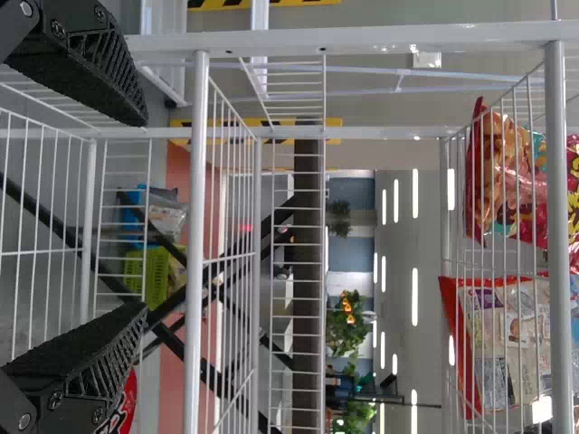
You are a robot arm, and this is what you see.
In terms of distance from the camera, does point (x=297, y=33) exceed point (x=486, y=61)? Return a boolean. False
Estimate depth: point (x=393, y=122). Answer in m. Roughly is fine. Tell me briefly. 1.5 m.
Work out how far point (x=488, y=84) is from the camera's viewpoint. Answer in m. Roughly is fine. Tell me briefly. I'd estimate 1.5 m.
Is point (x=410, y=37) nearer to the point the photo was taken from than point (x=395, y=119)? Return a boolean. True
